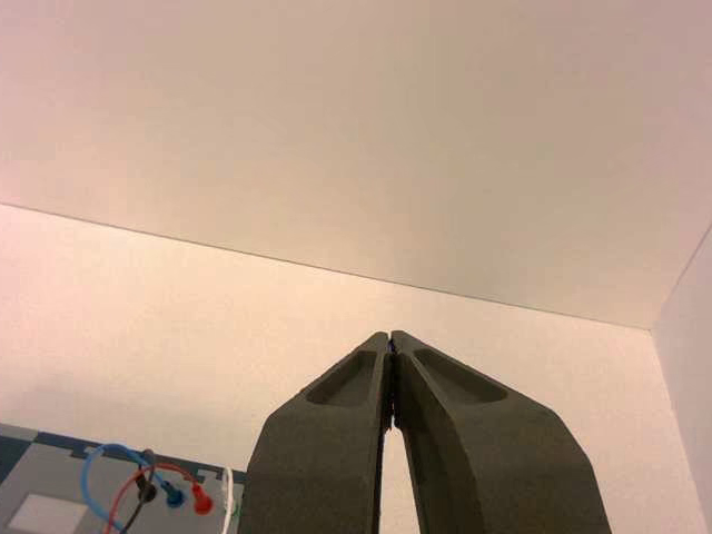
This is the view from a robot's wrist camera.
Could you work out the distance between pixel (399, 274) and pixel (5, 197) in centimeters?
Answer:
~65.4 centimetres
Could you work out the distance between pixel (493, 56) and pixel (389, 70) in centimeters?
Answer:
~10.6 centimetres
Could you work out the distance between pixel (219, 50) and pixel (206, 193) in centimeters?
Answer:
~19.9 centimetres
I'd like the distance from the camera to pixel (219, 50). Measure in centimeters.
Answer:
~53.5 centimetres
